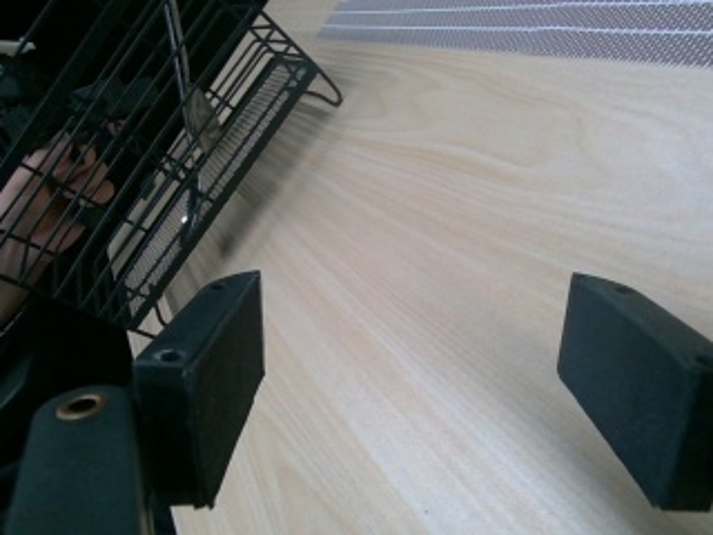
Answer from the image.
<question>Between the spot at (511, 446) and the spot at (190, 404), which is at greater depth?</question>
<answer>The spot at (511, 446)</answer>
<question>Between the spot at (611, 132) and the spot at (246, 442), which is at greater depth?</question>
<answer>The spot at (246, 442)</answer>
<question>Between the spot at (520, 348) and the spot at (604, 324), which is at greater depth?</question>
<answer>The spot at (520, 348)</answer>
<question>What distance is the spot at (560, 473) from the camera at in millimetres?</question>
<answer>Around 132 mm</answer>
<question>Estimate the distance that separates the spot at (190, 404) and the spot at (520, 348). Use millimetres.</question>
<answer>Around 117 mm</answer>
<question>Between the spot at (611, 132) and the spot at (511, 446), what's the distance in millimetres?</question>
<answer>Around 112 mm</answer>
